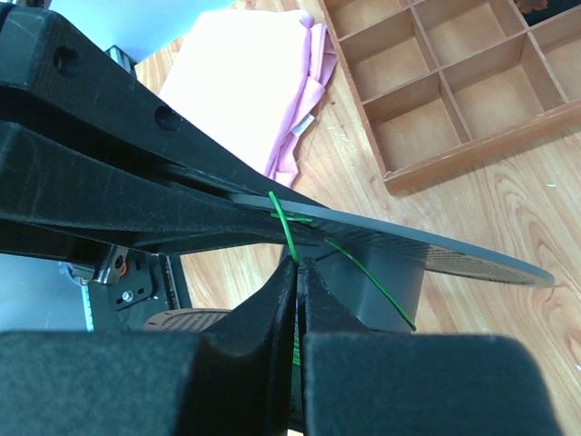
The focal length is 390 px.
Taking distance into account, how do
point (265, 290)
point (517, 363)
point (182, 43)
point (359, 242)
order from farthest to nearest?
point (182, 43), point (359, 242), point (265, 290), point (517, 363)

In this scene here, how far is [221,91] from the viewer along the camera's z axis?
0.50m

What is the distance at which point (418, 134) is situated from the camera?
412 mm

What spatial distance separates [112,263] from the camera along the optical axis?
6.91 inches

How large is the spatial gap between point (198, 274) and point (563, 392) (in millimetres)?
393

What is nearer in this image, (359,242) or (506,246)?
(359,242)

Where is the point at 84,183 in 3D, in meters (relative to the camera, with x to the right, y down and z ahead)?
(-0.056, -0.009, 0.110)

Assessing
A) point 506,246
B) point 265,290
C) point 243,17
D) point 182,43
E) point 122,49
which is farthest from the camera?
point 122,49

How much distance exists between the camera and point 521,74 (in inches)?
15.08

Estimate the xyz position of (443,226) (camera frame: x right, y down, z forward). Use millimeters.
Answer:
(155, 9, 385)

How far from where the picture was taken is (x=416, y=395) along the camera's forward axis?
0.098 feet

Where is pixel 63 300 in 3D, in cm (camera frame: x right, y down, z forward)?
(-31.4, 11.4, 56.0)

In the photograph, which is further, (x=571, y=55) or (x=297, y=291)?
(x=571, y=55)

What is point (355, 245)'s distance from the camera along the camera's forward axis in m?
0.18

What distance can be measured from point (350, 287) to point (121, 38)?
0.62 m

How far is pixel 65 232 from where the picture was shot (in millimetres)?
130

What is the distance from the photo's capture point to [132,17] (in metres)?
0.61

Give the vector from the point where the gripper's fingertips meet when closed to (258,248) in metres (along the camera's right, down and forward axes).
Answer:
(-0.041, 0.017, 0.313)

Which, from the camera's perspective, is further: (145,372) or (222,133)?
(222,133)

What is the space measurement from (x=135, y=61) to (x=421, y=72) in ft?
1.56

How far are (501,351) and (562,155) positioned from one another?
0.41 m

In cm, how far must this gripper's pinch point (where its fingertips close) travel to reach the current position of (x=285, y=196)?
2.8

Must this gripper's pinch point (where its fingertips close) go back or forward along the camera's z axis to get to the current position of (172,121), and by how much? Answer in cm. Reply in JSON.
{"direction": "back", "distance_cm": 1.8}

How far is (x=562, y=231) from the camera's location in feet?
1.12

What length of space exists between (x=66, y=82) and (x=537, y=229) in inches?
15.15

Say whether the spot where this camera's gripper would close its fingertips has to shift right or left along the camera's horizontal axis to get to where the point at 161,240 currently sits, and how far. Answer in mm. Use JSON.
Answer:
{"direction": "left", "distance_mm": 58}

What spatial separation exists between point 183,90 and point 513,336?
1.578 ft
